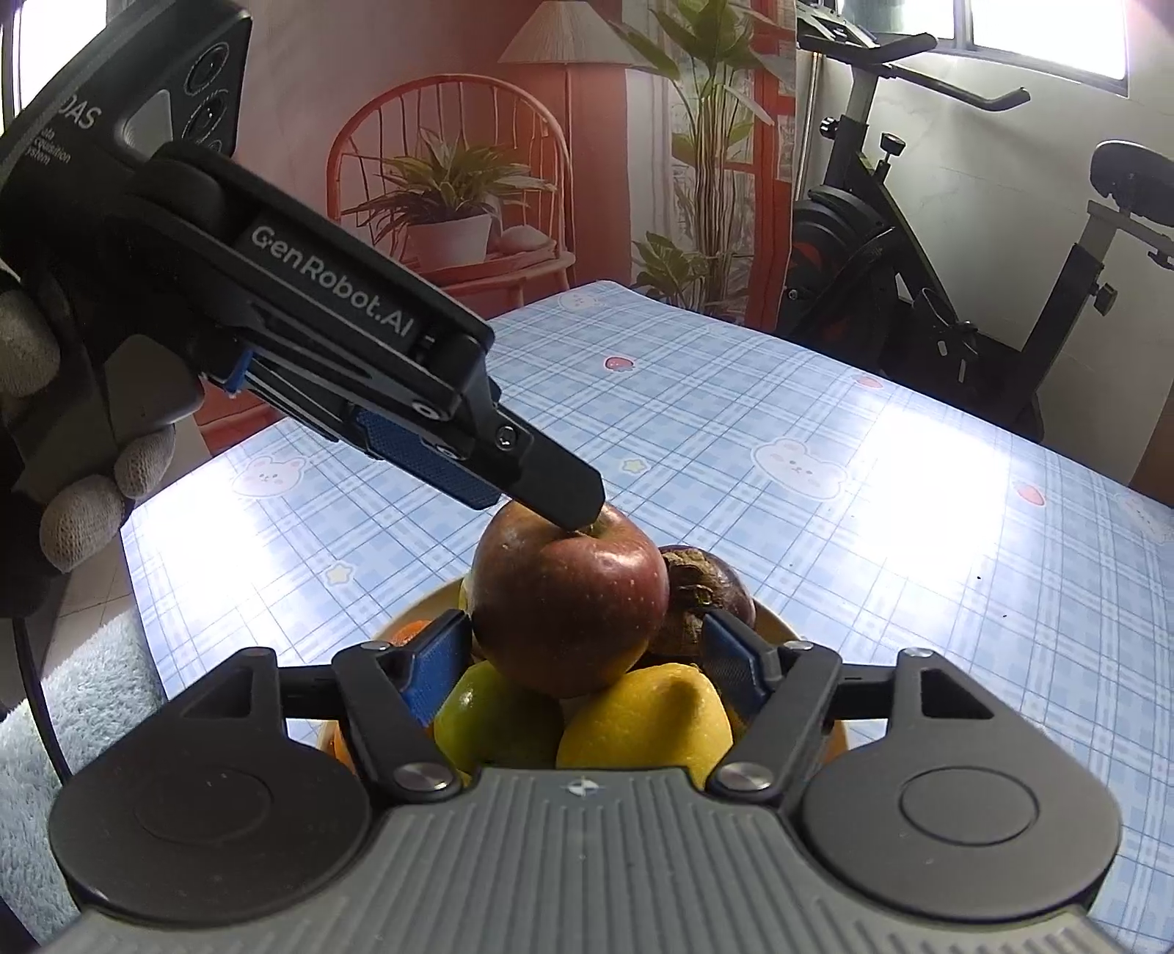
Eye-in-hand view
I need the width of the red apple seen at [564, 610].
About 1.9 inches

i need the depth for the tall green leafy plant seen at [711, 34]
About 28.7 inches

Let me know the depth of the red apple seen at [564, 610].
About 4.6 inches

